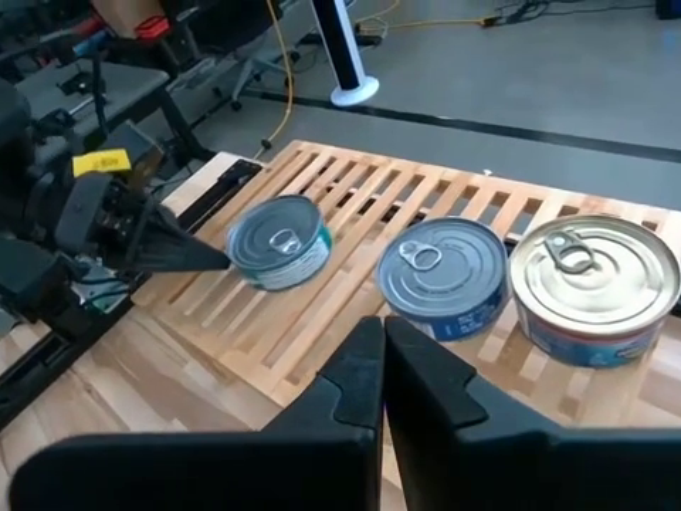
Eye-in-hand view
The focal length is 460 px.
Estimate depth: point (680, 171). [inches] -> The depth of point (680, 171) is 64.6 in.
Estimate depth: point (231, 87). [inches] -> The depth of point (231, 87) is 127.2 in.
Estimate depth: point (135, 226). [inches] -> The depth of point (135, 226) is 13.6 in.
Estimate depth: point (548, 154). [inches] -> The depth of point (548, 154) is 75.6 in.
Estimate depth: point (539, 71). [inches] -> The depth of point (539, 71) is 92.6 in.
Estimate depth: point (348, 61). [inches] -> The depth of point (348, 61) is 105.1 in.
